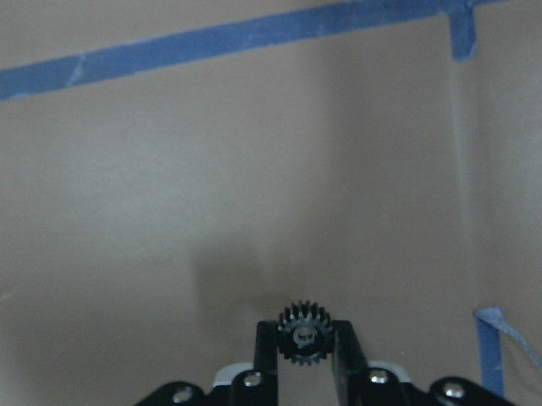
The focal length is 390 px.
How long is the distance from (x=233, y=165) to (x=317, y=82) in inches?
1.87

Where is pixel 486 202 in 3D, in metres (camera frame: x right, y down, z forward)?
(0.092, 0.000, 0.170)

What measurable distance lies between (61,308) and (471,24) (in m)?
0.207

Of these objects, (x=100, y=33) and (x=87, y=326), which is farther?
(x=87, y=326)

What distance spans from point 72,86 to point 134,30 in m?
0.033

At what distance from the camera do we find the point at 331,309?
175mm

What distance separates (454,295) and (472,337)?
24mm

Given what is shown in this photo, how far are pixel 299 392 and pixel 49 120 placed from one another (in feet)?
0.519

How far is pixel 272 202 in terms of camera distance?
165 millimetres

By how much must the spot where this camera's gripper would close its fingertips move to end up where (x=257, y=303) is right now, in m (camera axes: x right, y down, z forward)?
(-0.019, -0.014, 0.012)

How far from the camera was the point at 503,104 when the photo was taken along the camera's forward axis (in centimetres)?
16.3

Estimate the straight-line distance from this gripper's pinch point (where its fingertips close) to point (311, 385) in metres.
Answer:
0.032

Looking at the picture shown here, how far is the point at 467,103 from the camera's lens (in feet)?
0.530

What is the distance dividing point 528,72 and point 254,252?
0.447ft

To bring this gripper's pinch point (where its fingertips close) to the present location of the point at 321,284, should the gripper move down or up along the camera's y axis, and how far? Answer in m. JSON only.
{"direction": "up", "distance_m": 0.022}

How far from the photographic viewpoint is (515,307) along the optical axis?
0.180 meters

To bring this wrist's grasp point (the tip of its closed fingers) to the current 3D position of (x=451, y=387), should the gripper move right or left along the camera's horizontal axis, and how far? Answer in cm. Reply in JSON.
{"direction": "right", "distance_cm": 3.6}

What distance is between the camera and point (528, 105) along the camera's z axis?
16.3 cm

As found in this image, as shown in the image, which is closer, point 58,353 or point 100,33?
point 100,33

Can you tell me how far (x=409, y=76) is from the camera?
0.158 meters

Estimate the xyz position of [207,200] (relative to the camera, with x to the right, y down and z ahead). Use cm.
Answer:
(-2.8, -0.1, 16.3)

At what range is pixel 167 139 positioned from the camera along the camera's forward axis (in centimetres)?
15.8

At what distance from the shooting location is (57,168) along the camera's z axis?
0.519ft

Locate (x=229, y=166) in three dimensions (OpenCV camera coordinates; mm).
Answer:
(-18, -15, 161)
